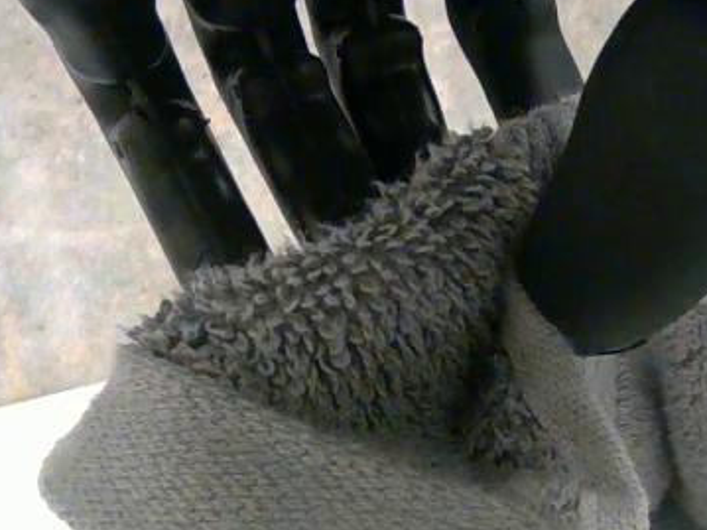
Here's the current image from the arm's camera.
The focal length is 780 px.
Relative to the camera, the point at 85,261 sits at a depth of 25.7 in.
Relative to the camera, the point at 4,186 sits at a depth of 24.9 in.
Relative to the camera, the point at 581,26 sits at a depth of 26.2 in.
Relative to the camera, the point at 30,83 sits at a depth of 24.5 in.
